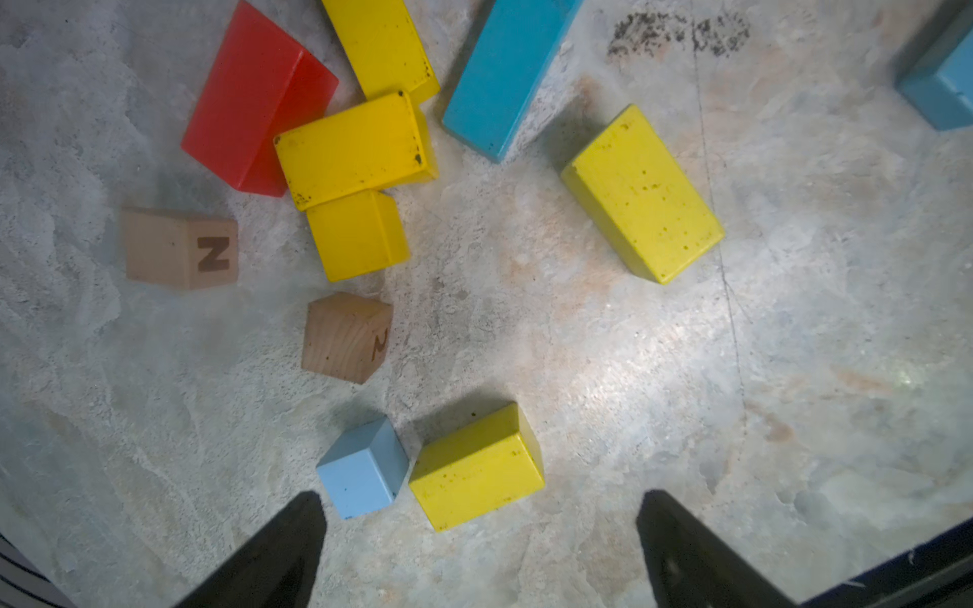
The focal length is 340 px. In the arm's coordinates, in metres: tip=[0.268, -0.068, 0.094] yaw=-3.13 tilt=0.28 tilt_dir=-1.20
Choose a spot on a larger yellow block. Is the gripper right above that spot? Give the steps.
Larger yellow block: pixel (373, 24)
Where the gripper would land: (498, 376)
Error right in the image ≈ -0.050 m
Error up in the image ≈ 0.145 m
Image right, in the arm's axes = (cos(yaw), sin(yaw)) = (cos(-3.13), sin(-3.13)) = (-1.000, -0.012)
Image up, in the arm's axes = (-sin(yaw), cos(yaw)) = (0.012, -1.000)
Move = error right · image right + error up · image up = -0.050 · (-1.000, -0.012) + 0.145 · (0.012, -1.000) = (0.052, -0.144) m
Target = tip + move = (0.268, -0.068) + (0.052, -0.144) = (0.320, -0.212) m
Length of the move = √(0.052² + (-0.144)²) = 0.153 m
Lined up (within 0.02 m)? 0.153 ≥ 0.02, so no
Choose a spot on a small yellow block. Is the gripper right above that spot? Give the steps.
Small yellow block: pixel (366, 148)
Where the gripper would land: (498, 376)
Error right in the image ≈ -0.050 m
Error up in the image ≈ 0.099 m
Image right, in the arm's axes = (cos(yaw), sin(yaw)) = (cos(-3.13), sin(-3.13)) = (-1.000, -0.012)
Image up, in the arm's axes = (-sin(yaw), cos(yaw)) = (0.012, -1.000)
Move = error right · image right + error up · image up = -0.050 · (-1.000, -0.012) + 0.099 · (0.012, -1.000) = (0.051, -0.098) m
Target = tip + move = (0.268, -0.068) + (0.051, -0.098) = (0.319, -0.166) m
Length of the move = √(0.051² + (-0.098)²) = 0.110 m
Lined up (within 0.02 m)? 0.110 ≥ 0.02, so no
